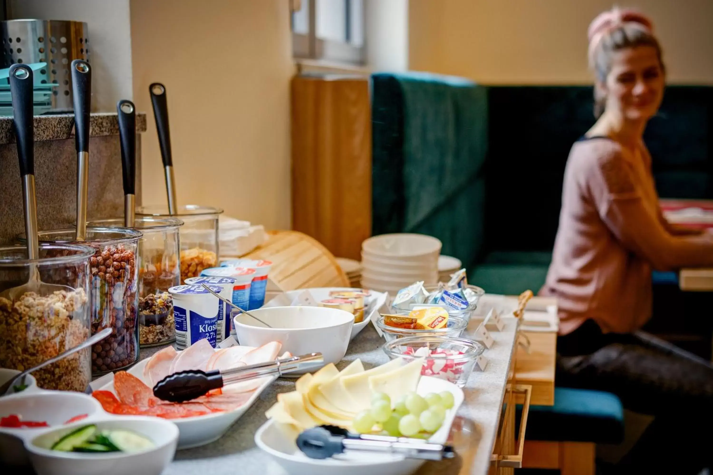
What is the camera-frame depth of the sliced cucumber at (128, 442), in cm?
67.9
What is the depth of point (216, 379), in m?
0.836
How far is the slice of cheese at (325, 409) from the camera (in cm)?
79.1
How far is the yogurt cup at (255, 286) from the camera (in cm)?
126.7
